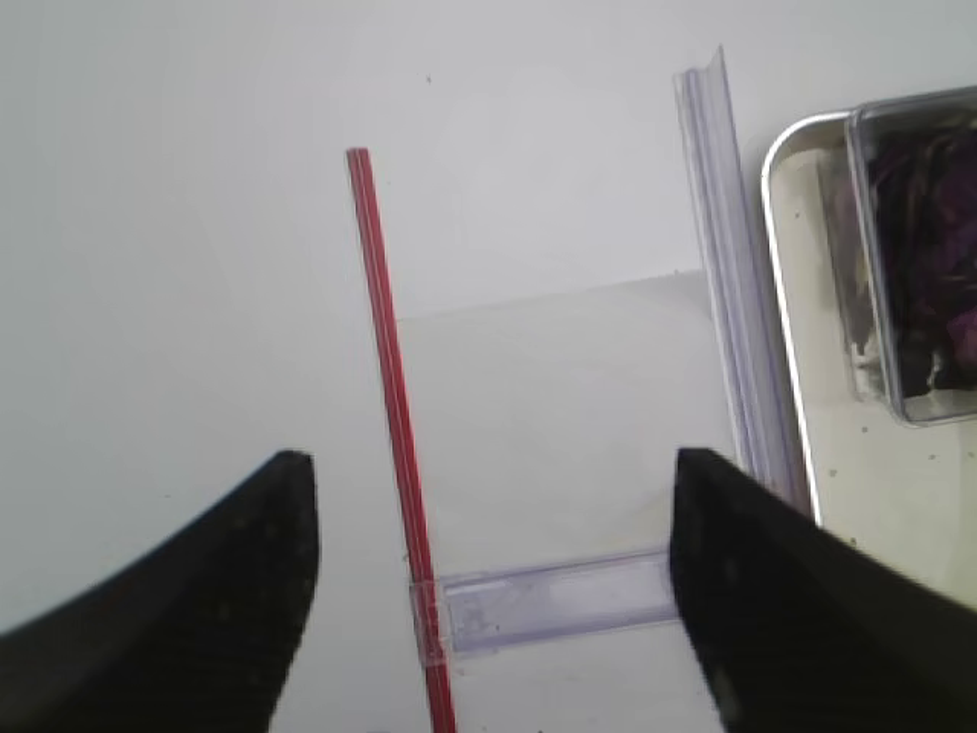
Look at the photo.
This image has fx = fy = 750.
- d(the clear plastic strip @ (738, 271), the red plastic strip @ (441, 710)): 255mm
